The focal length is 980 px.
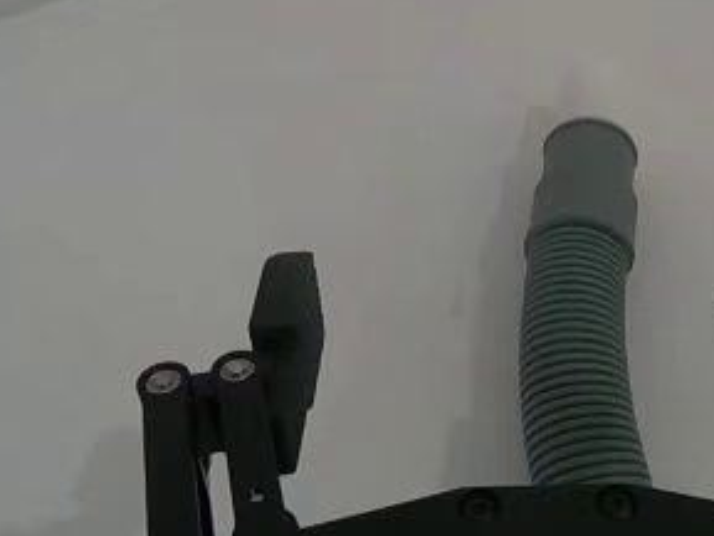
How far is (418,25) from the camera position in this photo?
0.312m

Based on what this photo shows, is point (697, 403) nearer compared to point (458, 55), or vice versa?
point (697, 403)

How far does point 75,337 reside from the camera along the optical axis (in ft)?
0.822

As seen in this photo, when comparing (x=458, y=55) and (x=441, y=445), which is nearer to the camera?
(x=441, y=445)

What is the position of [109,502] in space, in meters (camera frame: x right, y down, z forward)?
(-0.052, 0.049, 0.222)

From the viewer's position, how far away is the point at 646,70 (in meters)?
0.281

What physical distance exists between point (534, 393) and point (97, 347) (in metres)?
0.114

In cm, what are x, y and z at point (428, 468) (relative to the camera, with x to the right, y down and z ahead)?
(1.6, 4.3, 21.5)

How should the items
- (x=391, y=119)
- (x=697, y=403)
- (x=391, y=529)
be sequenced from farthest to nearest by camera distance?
1. (x=391, y=119)
2. (x=697, y=403)
3. (x=391, y=529)

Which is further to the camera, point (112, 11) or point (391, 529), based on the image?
point (112, 11)

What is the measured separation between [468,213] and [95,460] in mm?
108

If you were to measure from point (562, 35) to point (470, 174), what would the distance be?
0.213ft

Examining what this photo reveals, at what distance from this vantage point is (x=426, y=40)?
306 millimetres

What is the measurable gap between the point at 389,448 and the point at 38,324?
9.6 cm

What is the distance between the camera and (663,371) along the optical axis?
21.8 cm

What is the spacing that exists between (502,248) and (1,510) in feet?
0.420

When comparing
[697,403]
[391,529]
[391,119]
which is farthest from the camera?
[391,119]

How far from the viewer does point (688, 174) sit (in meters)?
0.254

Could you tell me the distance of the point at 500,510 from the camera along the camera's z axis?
10.7cm

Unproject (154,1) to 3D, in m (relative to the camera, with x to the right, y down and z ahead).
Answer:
(-0.069, -0.092, 0.339)

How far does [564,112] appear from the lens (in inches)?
10.67

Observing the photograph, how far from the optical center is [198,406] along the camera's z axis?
0.142 meters

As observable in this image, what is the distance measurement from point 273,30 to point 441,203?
3.81 inches
